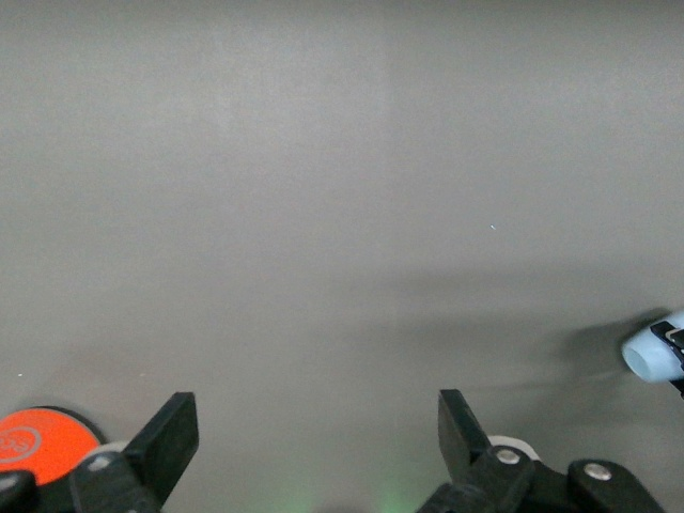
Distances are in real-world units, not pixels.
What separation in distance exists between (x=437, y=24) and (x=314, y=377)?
50.0cm

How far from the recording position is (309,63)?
20.41 inches

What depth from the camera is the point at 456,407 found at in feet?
0.443

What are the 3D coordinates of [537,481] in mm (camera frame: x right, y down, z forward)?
(47, 54, 101)

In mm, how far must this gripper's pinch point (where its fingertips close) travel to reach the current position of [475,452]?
68

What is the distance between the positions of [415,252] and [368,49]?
0.874 feet

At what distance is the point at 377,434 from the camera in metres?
0.626

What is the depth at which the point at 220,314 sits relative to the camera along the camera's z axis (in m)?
0.589

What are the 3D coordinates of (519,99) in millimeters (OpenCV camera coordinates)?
(223, -206, 525)

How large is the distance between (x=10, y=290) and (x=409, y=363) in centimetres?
58.1

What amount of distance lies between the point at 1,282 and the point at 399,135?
1.942 feet

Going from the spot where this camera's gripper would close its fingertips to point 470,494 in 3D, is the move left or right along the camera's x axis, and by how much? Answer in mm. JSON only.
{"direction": "right", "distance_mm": 37}

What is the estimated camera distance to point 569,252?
0.565 meters

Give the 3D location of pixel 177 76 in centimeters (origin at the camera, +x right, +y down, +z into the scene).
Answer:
(-21.3, -23.5, 52.3)

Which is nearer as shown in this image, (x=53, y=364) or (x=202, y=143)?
(x=202, y=143)

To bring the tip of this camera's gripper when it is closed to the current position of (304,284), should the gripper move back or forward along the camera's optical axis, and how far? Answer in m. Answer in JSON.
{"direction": "forward", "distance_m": 0.414}

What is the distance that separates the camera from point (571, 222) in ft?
1.825

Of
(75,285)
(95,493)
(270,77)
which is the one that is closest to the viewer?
(95,493)

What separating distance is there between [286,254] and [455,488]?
495mm

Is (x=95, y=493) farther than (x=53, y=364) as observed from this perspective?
No

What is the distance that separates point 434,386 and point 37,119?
0.652 m

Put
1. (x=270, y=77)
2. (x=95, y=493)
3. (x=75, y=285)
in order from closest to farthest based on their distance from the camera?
(x=95, y=493)
(x=270, y=77)
(x=75, y=285)

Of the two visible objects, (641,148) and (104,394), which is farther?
(104,394)

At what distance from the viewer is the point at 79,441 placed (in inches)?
23.55

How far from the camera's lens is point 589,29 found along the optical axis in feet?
1.661

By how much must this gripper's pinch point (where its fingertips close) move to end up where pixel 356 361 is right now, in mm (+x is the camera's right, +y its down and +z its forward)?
(26, 84, 437)

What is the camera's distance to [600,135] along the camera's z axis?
20.97 inches
